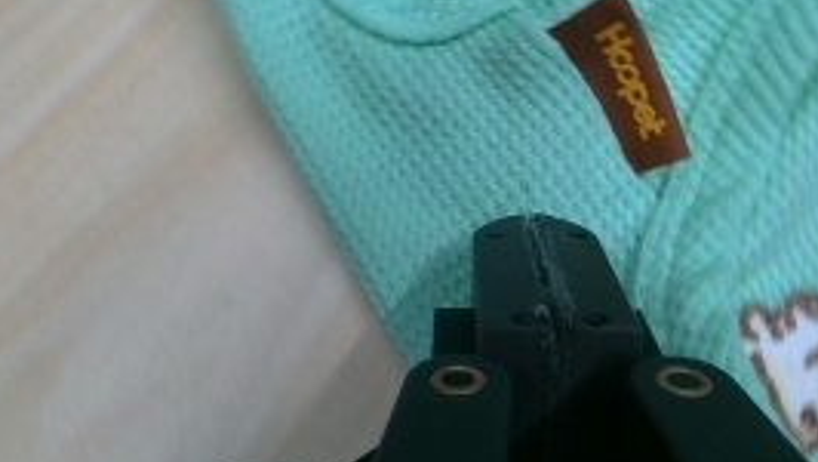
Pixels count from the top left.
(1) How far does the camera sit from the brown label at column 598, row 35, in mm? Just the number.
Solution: 107
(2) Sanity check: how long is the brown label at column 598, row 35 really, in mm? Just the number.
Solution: 29
